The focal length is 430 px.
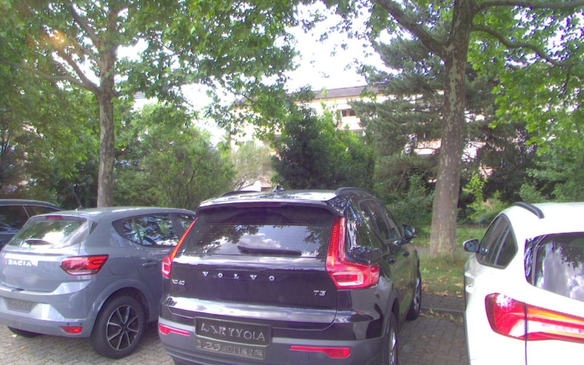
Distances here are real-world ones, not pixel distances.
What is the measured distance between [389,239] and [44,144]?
2419 centimetres

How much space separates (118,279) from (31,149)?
2541 centimetres

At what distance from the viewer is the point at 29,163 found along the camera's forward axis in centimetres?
2596

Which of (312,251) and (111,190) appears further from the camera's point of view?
(111,190)

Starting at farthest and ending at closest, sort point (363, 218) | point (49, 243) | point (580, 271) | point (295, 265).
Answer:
point (49, 243)
point (363, 218)
point (295, 265)
point (580, 271)

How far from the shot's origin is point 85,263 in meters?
3.85

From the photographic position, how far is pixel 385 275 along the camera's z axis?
316 centimetres

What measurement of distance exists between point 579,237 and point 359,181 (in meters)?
13.1

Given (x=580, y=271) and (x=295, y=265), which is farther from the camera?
(x=295, y=265)

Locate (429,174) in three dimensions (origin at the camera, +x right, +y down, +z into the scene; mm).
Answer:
(8227, -413, 27220)

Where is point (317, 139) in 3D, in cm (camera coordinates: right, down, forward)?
(89, -148, 1597)

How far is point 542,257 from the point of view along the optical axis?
7.40ft

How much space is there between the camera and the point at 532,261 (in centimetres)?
237

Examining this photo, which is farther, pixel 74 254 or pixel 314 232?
pixel 74 254

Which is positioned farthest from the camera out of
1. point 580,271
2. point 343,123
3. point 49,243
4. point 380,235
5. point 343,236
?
point 343,123

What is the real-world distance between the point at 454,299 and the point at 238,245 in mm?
4794

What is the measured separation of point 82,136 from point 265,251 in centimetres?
1872

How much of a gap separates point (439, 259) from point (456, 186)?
1.44m

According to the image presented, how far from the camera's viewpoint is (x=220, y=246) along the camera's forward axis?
300cm

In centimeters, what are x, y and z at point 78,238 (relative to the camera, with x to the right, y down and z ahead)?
(-211, 52, 402)

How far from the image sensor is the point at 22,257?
4011 mm

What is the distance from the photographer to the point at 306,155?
15.2 meters

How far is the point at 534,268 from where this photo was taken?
7.58 feet
